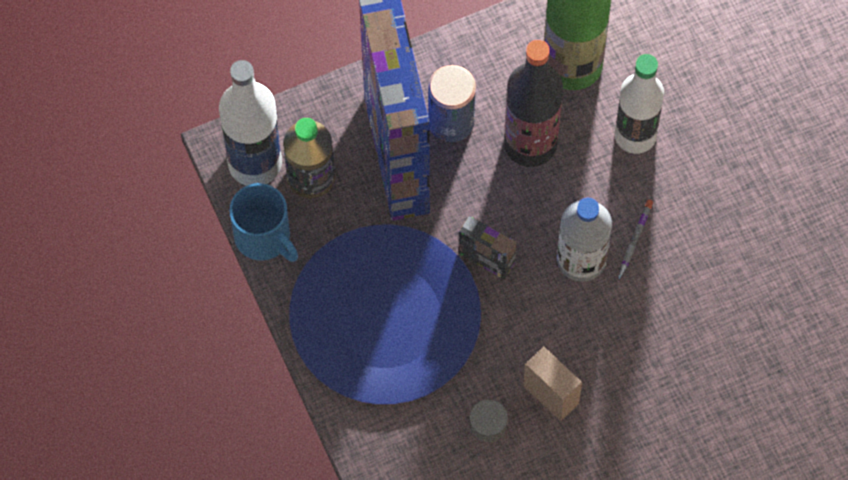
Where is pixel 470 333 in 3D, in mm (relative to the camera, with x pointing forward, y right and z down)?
(3966, 64, 128)

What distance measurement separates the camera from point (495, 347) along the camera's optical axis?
3973 millimetres

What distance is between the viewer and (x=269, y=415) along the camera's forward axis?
4634 mm

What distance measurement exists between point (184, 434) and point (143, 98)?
0.598 m

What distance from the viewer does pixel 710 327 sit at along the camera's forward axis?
13.069 feet

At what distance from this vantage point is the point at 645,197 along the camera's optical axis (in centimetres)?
405.7

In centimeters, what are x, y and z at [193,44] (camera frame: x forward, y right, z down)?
(488.2, -39.0, -33.1)

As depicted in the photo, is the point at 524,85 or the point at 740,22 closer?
the point at 524,85

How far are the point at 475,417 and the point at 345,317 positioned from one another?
23.7cm

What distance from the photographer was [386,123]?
3773 mm

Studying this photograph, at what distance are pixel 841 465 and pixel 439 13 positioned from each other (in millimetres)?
1325

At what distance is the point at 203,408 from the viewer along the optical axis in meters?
4.639

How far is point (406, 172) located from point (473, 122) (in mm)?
214

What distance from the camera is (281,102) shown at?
411.3cm

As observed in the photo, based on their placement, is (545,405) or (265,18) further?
(265,18)

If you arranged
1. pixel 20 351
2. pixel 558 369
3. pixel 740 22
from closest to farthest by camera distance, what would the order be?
pixel 558 369 → pixel 740 22 → pixel 20 351

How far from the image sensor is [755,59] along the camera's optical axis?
13.571 ft
